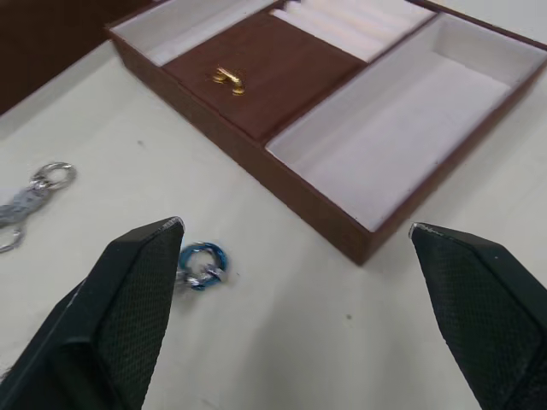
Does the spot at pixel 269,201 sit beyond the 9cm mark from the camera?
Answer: Yep.
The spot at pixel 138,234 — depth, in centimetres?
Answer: Approx. 8.0cm.
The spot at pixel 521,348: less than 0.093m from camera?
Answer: Yep.
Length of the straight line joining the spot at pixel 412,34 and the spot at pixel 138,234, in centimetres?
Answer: Approx. 18.8cm.
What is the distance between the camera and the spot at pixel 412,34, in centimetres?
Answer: Approx. 18.9cm.
